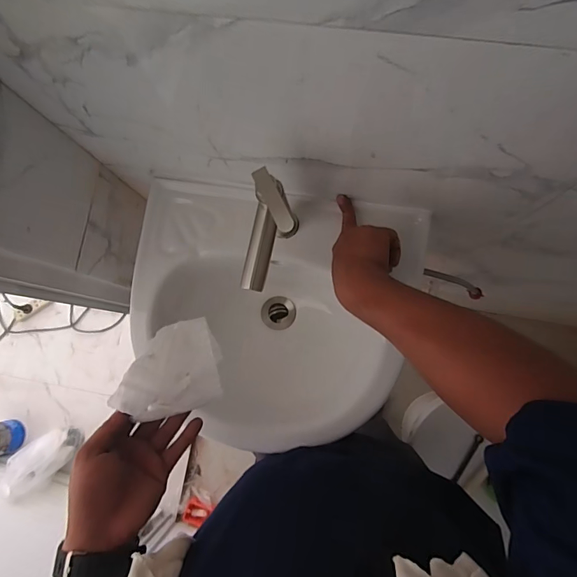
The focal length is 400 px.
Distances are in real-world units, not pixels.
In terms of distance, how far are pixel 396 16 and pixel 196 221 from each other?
40.5 cm

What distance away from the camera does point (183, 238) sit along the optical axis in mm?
600

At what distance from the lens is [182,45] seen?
1.011ft

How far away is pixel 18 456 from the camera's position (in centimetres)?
133.2

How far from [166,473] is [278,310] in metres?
0.35

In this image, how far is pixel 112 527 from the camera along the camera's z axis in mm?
370

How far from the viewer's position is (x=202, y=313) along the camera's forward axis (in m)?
0.60

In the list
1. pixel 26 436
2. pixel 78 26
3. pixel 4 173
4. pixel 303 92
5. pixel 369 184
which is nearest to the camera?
pixel 78 26

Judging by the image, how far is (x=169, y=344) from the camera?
0.42 metres

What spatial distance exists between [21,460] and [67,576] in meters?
1.23

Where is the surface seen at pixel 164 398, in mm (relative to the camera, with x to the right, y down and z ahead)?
(-128, 114, 415)

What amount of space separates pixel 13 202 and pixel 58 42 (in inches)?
8.13

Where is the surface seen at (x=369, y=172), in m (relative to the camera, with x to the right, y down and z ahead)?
(0.112, -0.160, 0.555)

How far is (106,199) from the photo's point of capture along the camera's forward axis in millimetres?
634

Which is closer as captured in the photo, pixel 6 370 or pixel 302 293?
pixel 302 293

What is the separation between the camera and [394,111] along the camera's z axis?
1.694 ft

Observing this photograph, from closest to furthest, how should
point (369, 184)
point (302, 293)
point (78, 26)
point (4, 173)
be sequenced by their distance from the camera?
1. point (78, 26)
2. point (4, 173)
3. point (369, 184)
4. point (302, 293)

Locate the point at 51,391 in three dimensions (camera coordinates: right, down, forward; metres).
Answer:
(-0.898, 0.393, 1.522)

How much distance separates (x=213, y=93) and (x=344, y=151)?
189 mm

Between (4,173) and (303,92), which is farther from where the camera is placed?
(303,92)

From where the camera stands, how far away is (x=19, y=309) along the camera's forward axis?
1.54 m

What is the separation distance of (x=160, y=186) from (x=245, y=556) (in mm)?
482

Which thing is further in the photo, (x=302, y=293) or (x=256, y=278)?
(x=302, y=293)
